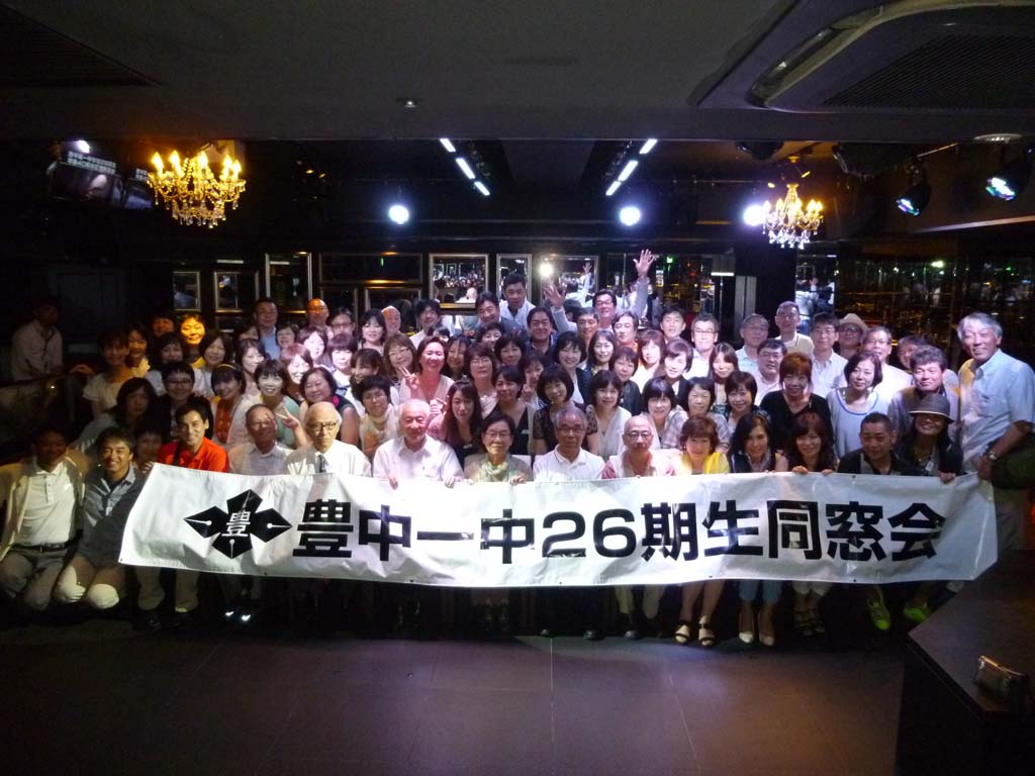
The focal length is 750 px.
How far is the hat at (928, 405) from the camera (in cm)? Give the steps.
Endpoints: (909, 413), (953, 419)
Actual size ≈ 25.3 cm
Size in the image = √((953 − 909)² + (419 − 413)²) = 44 px
Distance from the camera = focal length × actual size / size in the image = 750 × 25.3 / 44 = 431.2 cm
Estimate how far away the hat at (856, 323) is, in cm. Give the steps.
Endpoints: (839, 319), (867, 329)
Actual size ≈ 23.6 cm
Size in the image = √((867 − 839)² + (329 − 319)²) = 30 px
Distance from the camera = focal length × actual size / size in the image = 750 × 23.6 / 30 = 590.0 cm
